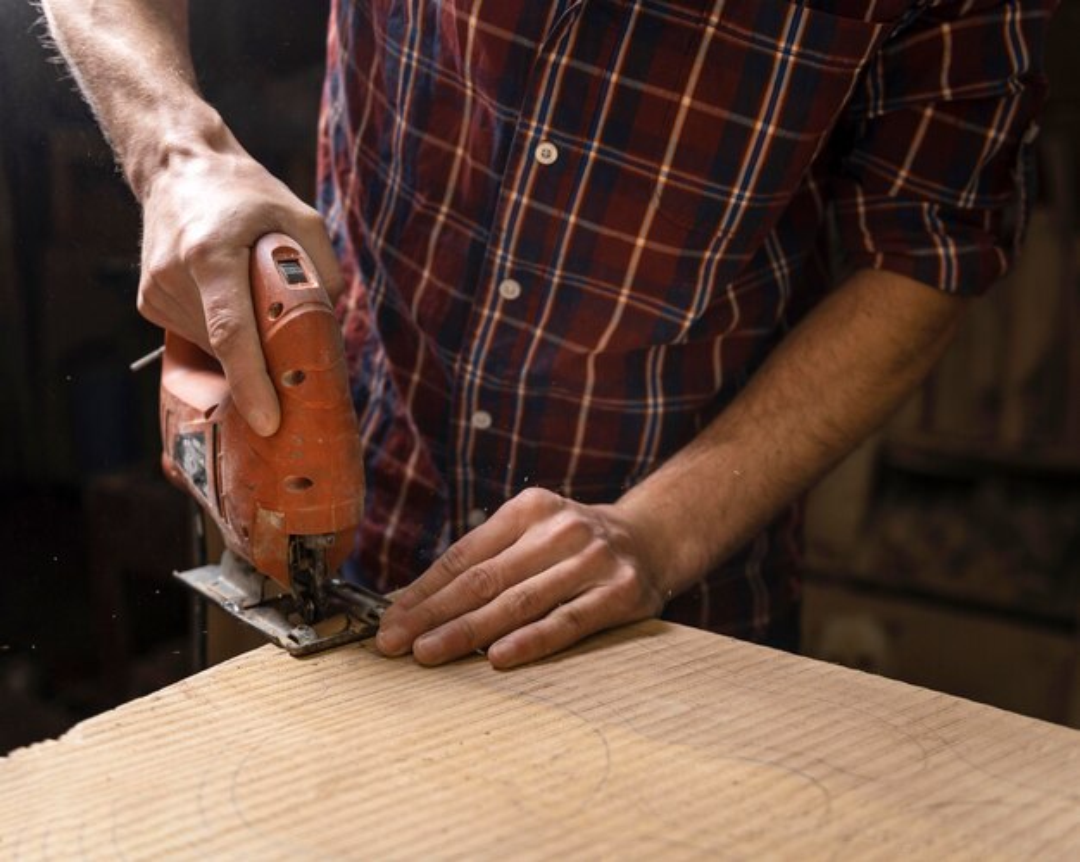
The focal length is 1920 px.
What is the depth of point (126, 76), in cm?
106.3
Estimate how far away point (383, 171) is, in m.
1.154
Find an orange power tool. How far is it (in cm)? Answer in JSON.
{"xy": [282, 469], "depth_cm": 93.9}
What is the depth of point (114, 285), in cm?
109.6
